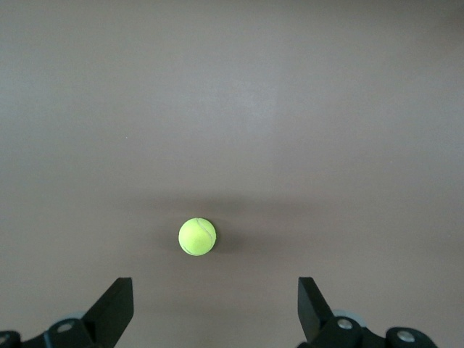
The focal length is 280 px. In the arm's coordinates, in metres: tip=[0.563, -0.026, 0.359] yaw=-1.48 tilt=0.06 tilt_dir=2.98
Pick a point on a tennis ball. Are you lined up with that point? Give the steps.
Tennis ball: pixel (197, 233)
Going straight down, the gripper lands at: (231, 182)
Error right in the image ~ -0.062 m
Error up in the image ~ -0.087 m
Image right, in the arm's axes = (cos(yaw), sin(yaw)) = (cos(-1.48), sin(-1.48)) = (0.091, -0.996)
Image up, in the arm's axes = (-sin(yaw), cos(yaw)) = (0.996, 0.091)
Move = error right * image right + error up * image up = -0.062 * (0.091, -0.996) + (-0.087) * (0.996, 0.091) = (-0.092, 0.054) m
Goal = tip + move = (0.563, -0.026) + (-0.092, 0.054) = (0.471, 0.028) m
Distance to move = sqrt((-0.092)**2 + 0.054**2) = 0.107 m
Lined up (within 0.02 m)? 0.107 >= 0.02, so no
